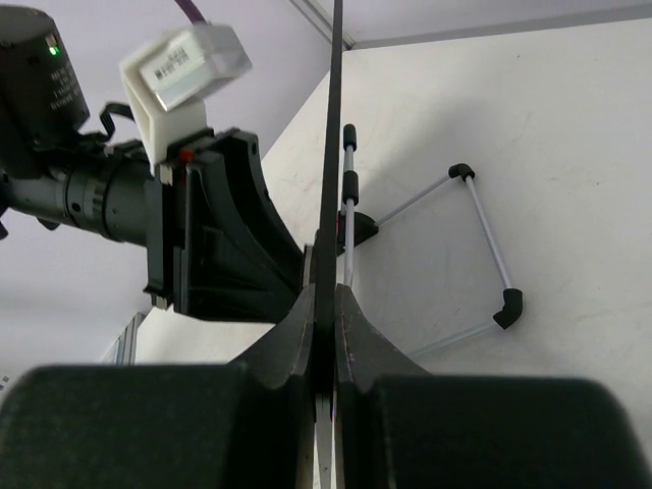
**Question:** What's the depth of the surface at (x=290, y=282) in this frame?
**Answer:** It's about 24.0 centimetres away.

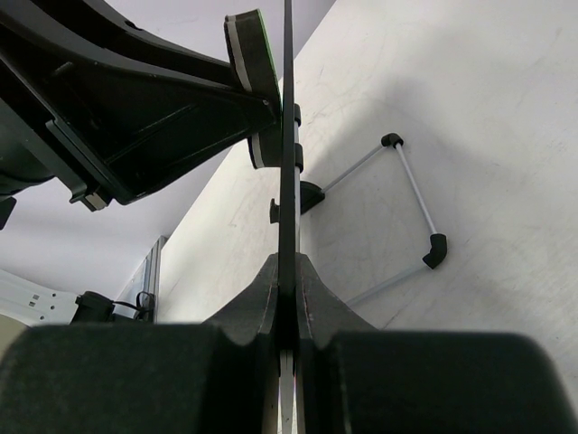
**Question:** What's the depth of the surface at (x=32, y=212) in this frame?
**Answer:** It's about 77.8 centimetres away.

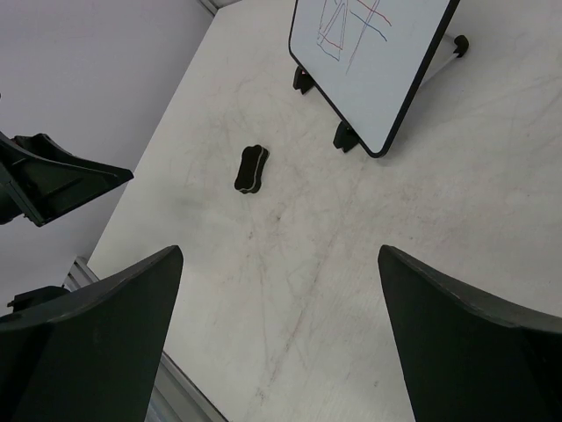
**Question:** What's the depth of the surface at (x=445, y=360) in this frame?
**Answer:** It's about 9.1 centimetres away.

